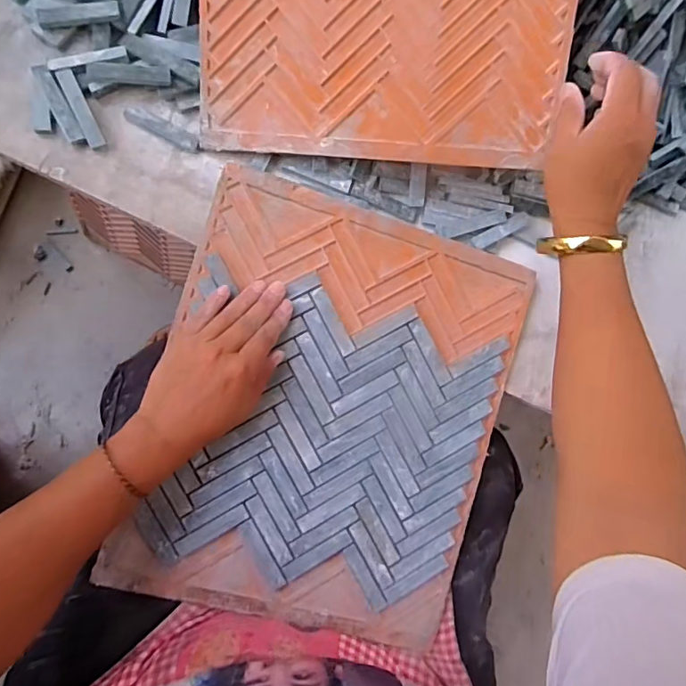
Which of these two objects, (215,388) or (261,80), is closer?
(215,388)

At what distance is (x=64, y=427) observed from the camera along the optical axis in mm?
787

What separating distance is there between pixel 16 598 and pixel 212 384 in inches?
6.57

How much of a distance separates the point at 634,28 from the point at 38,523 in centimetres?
61.5

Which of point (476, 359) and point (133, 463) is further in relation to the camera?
point (476, 359)

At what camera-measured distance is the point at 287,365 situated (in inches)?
16.85

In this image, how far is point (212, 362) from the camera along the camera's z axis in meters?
0.370

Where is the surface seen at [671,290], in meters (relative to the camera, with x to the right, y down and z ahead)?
(0.326, -0.052, 0.497)

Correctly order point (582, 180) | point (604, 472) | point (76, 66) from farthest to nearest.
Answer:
point (76, 66)
point (582, 180)
point (604, 472)

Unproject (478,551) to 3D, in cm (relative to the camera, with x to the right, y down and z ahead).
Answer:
(12.9, 19.7, 48.0)

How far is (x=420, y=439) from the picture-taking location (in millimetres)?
443

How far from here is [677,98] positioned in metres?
0.457

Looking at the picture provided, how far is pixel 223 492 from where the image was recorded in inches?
16.51

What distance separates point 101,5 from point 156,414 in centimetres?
32.8

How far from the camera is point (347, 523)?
435 mm

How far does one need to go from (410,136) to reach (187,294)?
0.228 m

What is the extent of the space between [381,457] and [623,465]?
0.631 feet

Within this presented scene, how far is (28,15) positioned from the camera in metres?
0.391

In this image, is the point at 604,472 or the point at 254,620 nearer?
the point at 604,472

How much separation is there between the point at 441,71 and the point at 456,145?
5.8 centimetres

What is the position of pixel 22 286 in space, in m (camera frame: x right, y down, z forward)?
(-0.491, -0.087, 0.773)

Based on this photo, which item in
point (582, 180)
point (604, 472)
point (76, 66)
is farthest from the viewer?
point (76, 66)

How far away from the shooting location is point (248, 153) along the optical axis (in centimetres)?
42.9
